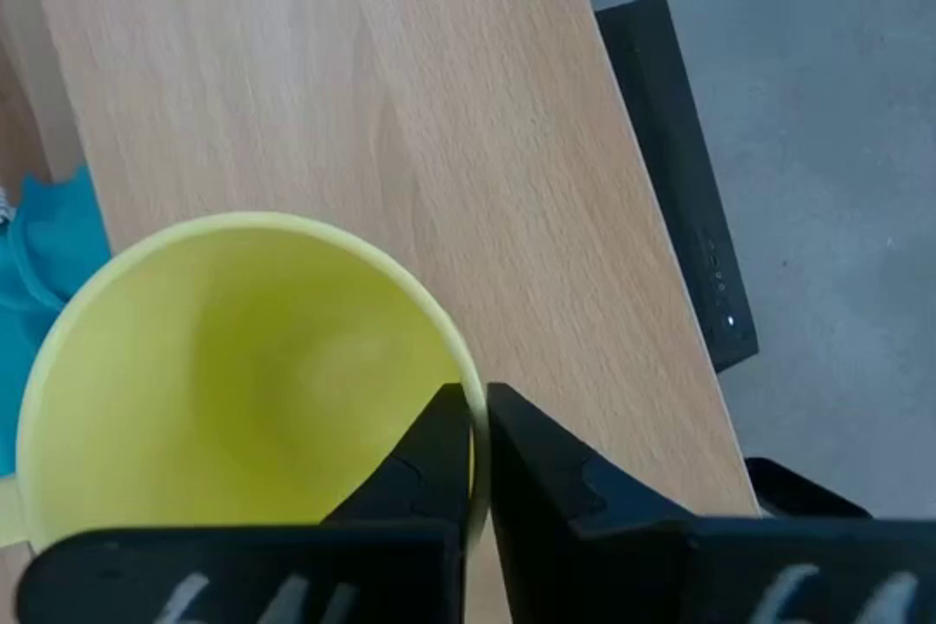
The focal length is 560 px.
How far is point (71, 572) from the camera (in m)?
0.03
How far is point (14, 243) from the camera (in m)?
0.31
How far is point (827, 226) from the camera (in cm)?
105.4
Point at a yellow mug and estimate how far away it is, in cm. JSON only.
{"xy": [252, 352], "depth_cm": 13.6}
